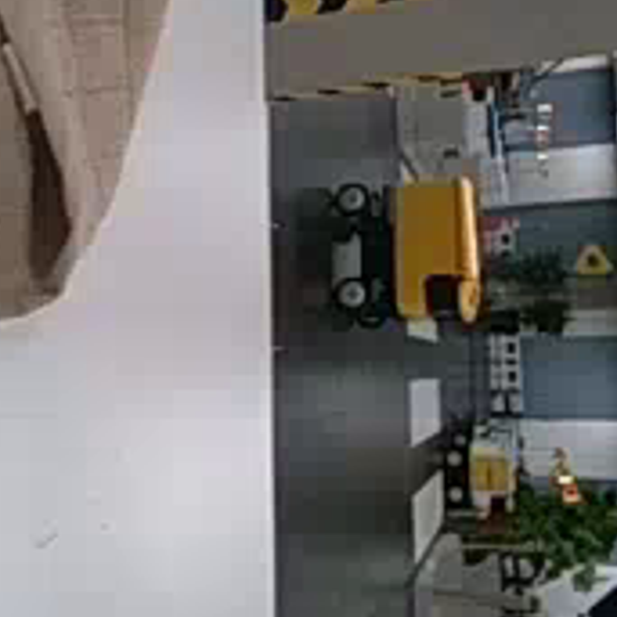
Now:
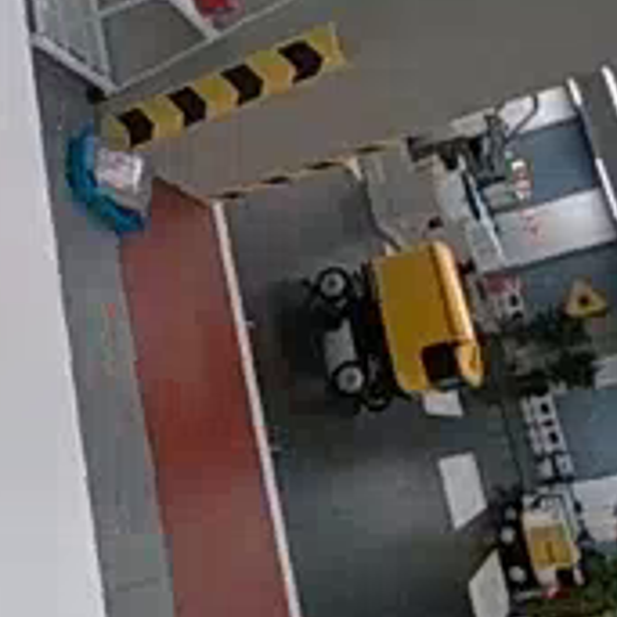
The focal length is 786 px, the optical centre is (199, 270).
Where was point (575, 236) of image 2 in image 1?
[580, 187]
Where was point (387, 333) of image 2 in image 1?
[396, 257]
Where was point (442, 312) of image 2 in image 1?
[453, 246]
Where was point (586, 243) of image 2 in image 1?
[588, 196]
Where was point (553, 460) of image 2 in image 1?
[507, 396]
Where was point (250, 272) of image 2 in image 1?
[283, 176]
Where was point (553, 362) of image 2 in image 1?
[529, 305]
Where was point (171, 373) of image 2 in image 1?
hidden
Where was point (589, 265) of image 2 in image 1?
[587, 217]
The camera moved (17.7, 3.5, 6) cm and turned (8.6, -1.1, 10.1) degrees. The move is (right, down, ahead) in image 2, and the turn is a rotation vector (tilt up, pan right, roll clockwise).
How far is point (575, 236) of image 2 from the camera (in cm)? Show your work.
Same point in image 1: (580, 187)
Lens distortion: small
Corrected for the turn = (580, 187) rotated by (-8.6, 1.1, -10.1) degrees = (584, 238)
Disparity in x = 584 - 575 = 9 px, too small to triangulate
Depth by eye: about 1344.8 cm
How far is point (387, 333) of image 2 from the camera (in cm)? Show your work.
Same point in image 1: (396, 257)
Lens distortion: small
Corrected for the turn = (396, 257) rotated by (-8.6, 1.1, -10.1) degrees = (418, 339)
Disparity in x = 418 - 387 = 31 px
Pixels from centre = 418 - 199 = 219 px
Depth = (focal length * move right - pixels from centre * move ahead) / disparity = (786 * 17.7 - 219 * 6) / 31 = (13912.2 - 1314) / 31 = 12598.2 / 31 = 406.4 cm
